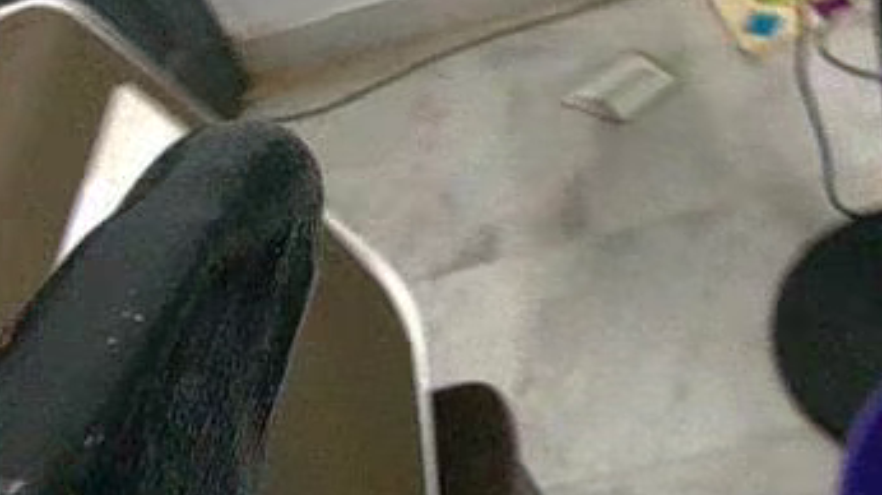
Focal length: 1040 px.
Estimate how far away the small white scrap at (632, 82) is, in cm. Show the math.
Real size ≈ 10.8 cm
Endpoints: (590, 113), (659, 64)
Apparent size = √((659 - 590)² + (113 - 64)²) = 85 px
Distance = focal length × real size / apparent size = 1040 × 10.8 / 85 = 132.1 cm
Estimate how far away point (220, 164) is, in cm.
8.3
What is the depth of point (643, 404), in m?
0.975
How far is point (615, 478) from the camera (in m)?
0.932
